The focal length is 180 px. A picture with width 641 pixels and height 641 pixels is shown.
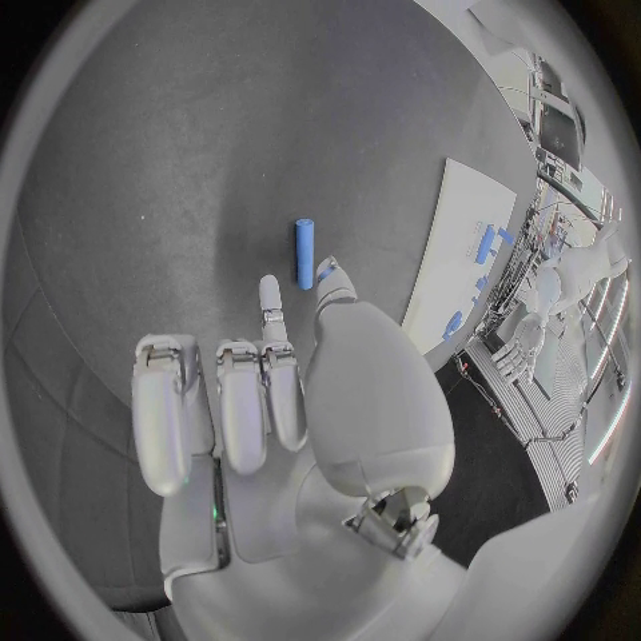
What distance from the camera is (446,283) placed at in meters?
0.295

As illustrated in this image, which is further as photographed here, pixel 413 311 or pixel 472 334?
pixel 472 334

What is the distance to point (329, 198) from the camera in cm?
14.4

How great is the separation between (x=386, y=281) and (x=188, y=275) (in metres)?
0.230

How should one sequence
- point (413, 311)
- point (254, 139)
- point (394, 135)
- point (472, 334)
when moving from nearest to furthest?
point (254, 139)
point (394, 135)
point (413, 311)
point (472, 334)

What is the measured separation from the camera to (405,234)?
19.7cm

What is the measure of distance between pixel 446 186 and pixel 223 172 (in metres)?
0.248

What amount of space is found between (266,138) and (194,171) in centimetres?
5.5

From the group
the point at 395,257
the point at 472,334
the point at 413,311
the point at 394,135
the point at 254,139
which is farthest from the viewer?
the point at 472,334

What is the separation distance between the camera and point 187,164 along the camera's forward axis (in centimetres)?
8.9

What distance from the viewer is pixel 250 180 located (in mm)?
114

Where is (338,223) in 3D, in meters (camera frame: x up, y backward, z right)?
(0.073, -0.161, 0.024)

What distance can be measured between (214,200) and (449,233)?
0.984ft

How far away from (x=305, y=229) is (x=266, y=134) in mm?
67

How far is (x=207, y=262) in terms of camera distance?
134mm

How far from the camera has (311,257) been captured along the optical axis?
0.520 ft

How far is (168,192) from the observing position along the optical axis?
93mm

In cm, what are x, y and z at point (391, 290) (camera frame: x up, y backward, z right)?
(3.5, -24.8, 11.5)

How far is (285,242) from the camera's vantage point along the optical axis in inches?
6.02

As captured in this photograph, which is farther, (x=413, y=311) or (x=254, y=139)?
(x=413, y=311)

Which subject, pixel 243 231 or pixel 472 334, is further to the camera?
pixel 472 334

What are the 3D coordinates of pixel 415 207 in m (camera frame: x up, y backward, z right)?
(0.108, -0.179, 0.122)

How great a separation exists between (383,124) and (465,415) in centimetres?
131.6
